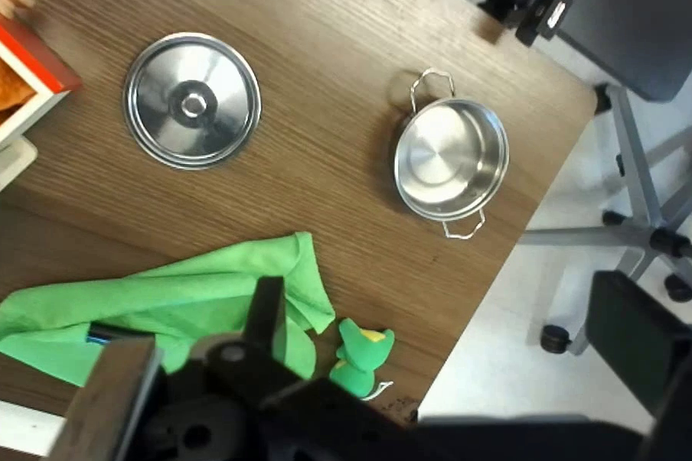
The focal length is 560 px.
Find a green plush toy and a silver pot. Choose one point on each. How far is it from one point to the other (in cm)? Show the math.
Green plush toy: at (367, 347), depth ≈ 51.6 cm
Silver pot: at (451, 160), depth ≈ 48.7 cm
Difference across the image ≈ 18.3 cm
Depth difference = 51.6 - 48.7 = 2.9 cm
Total distance = √(difference across the image² + depth difference²) = √(18.3² + 2.9²) = 18.5 cm
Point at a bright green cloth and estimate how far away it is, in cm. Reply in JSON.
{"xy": [177, 300], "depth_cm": 43.3}
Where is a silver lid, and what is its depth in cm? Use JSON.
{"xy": [192, 102], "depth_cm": 42.0}
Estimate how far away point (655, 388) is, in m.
0.13
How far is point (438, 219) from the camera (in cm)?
48.1
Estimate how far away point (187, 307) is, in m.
0.45
